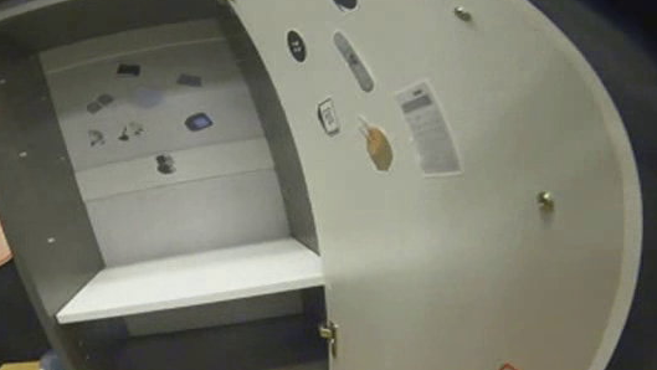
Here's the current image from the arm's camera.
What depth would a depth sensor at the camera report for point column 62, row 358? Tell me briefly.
397 millimeters from the camera.
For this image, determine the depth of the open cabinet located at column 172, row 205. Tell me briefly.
The camera is 725 millimeters from the open cabinet located at column 172, row 205.
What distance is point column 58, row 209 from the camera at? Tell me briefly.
The camera is 523 millimeters from point column 58, row 209.
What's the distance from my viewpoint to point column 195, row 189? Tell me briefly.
About 742 millimeters.
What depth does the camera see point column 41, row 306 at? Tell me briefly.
Point column 41, row 306 sits about 381 millimeters away.
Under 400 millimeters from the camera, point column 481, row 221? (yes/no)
Yes.
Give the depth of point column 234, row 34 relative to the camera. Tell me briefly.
Maybe 719 millimeters.
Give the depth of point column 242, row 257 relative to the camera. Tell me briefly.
654 millimeters from the camera.
